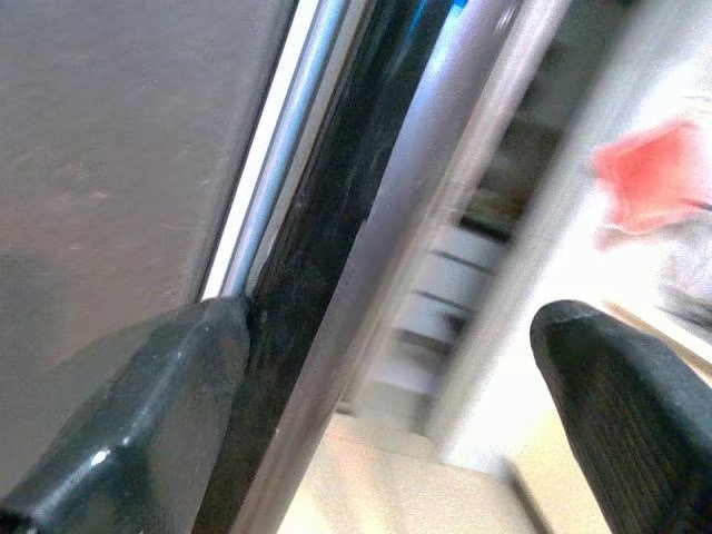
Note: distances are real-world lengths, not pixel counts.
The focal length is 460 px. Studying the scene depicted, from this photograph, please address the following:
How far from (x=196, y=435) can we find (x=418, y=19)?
0.081 m

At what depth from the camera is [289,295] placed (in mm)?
98

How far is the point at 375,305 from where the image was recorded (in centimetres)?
9.9

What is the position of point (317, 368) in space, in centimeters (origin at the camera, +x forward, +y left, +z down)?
(10.6, 1.0, 2.4)

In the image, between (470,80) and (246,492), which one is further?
(246,492)

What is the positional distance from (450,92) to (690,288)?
1104 millimetres

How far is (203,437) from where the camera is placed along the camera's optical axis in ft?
0.243

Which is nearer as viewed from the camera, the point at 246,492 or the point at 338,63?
the point at 338,63

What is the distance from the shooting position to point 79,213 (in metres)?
0.093

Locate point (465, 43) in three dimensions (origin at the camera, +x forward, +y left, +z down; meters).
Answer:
(0.081, -0.019, -0.041)

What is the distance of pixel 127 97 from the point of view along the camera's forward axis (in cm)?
8.7

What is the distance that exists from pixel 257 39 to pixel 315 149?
24 mm

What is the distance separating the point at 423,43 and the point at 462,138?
0.061ft

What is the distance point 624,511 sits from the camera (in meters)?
0.069

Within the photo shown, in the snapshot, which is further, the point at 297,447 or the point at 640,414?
the point at 297,447

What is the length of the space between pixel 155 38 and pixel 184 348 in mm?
59

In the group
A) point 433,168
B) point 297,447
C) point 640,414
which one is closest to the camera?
point 640,414

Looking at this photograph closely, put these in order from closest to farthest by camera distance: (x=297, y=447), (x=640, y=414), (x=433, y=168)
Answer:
(x=640, y=414), (x=433, y=168), (x=297, y=447)

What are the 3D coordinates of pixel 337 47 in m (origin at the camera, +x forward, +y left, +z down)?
(0.086, 0.004, -0.042)

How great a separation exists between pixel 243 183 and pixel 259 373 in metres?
0.043

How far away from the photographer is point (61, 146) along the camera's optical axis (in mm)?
87

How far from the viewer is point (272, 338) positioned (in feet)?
0.332

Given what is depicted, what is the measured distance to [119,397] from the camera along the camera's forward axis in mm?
62
